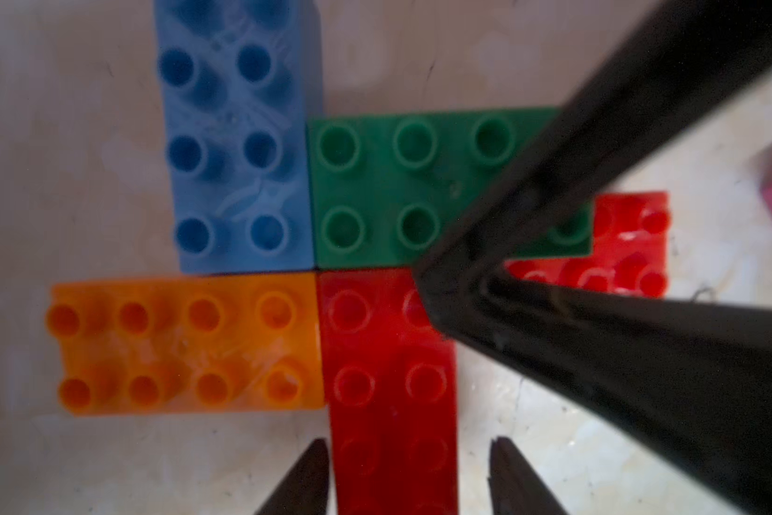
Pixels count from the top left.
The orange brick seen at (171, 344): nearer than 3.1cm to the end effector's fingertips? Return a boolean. false
